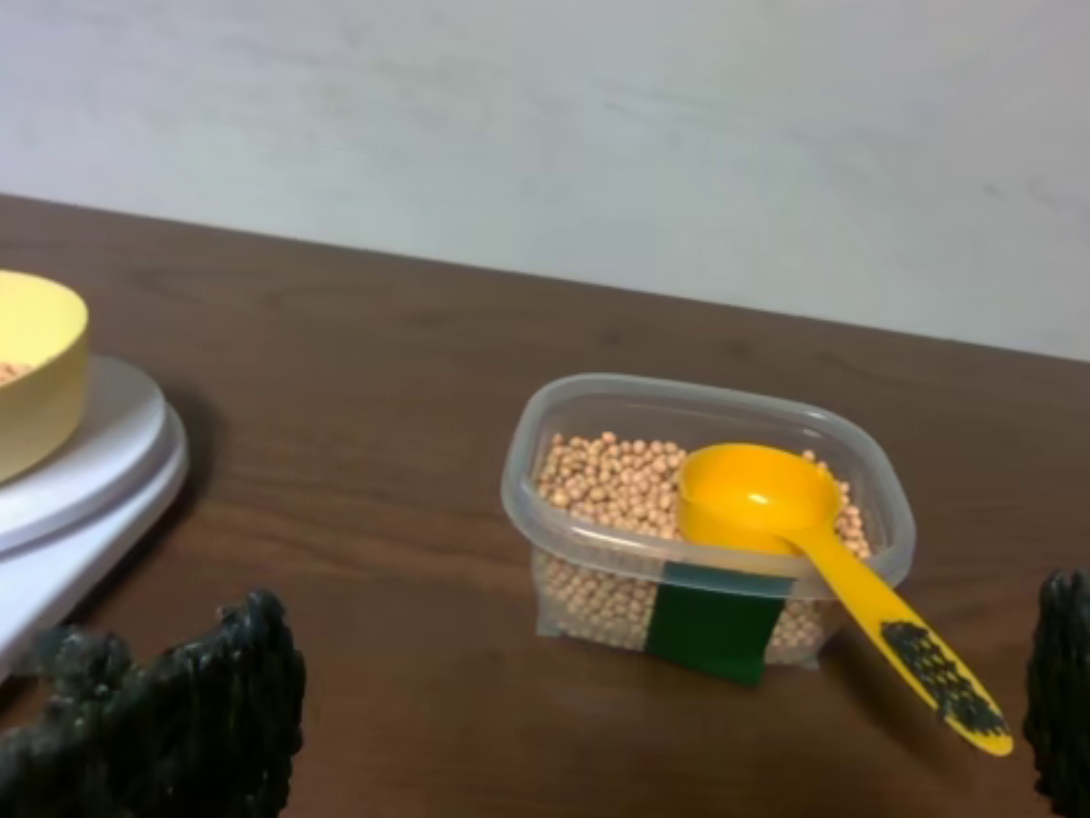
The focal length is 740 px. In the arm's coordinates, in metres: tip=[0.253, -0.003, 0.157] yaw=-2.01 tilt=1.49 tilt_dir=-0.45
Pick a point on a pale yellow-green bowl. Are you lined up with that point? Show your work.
Pale yellow-green bowl: at (7, 316)
Going straight down, the gripper lands: below the picture
Error right in the picture ≈ -0.268 m
Error up in the picture ≈ 0.222 m
Picture right, in the arm's axes = (cos(yaw), sin(yaw)) = (cos(-2.01), sin(-2.01)) = (-0.425, -0.905)
Picture up, in the arm's axes = (-sin(yaw), cos(yaw)) = (0.905, -0.425)
Move = error right × picture right + error up × picture up = -0.268 × (-0.425, -0.905) + 0.222 × (0.905, -0.425) = (0.315, 0.148) m
Target = tip + move = (0.253, -0.003) + (0.315, 0.148) = (0.568, 0.145) m
Length of the move = √(0.315² + 0.148²) = 0.348 m
Lined up (within 0.02 m)? 0.348 ≥ 0.02, so no
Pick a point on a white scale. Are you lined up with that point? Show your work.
White scale: at (32, 537)
Going straight down, the gripper lands: below the picture
Error right in the picture ≈ -0.209 m
Error up in the picture ≈ 0.138 m
Picture right, in the arm's axes = (cos(yaw), sin(yaw)) = (cos(-2.01), sin(-2.01)) = (-0.425, -0.905)
Picture up, in the arm's axes = (-sin(yaw), cos(yaw)) = (0.905, -0.425)
Move = error right × picture right + error up × picture up = -0.209 × (-0.425, -0.905) + 0.138 × (0.905, -0.425) = (0.214, 0.130) m
Target = tip + move = (0.253, -0.003) + (0.214, 0.130) = (0.467, 0.127) m
Length of the move = √(0.214² + 0.130²) = 0.250 m
Lined up (within 0.02 m)? 0.250 ≥ 0.02, so no
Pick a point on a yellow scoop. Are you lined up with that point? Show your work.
Yellow scoop: at (759, 503)
Going straight down, the gripper lands: below the picture
Error right in the picture ≈ 0.055 m
Error up in the picture ≈ 0.168 m
Picture right, in the arm's axes = (cos(yaw), sin(yaw)) = (cos(-2.01), sin(-2.01)) = (-0.425, -0.905)
Picture up, in the arm's axes = (-sin(yaw), cos(yaw)) = (0.905, -0.425)
Move = error right × picture right + error up × picture up = 0.055 × (-0.425, -0.905) + 0.168 × (0.905, -0.425) = (0.129, -0.121) m
Target = tip + move = (0.253, -0.003) + (0.129, -0.121) = (0.382, -0.124) m
Length of the move = √(0.129² + (-0.121)²) = 0.177 m
Lined up (within 0.02 m)? 0.177 ≥ 0.02, so no
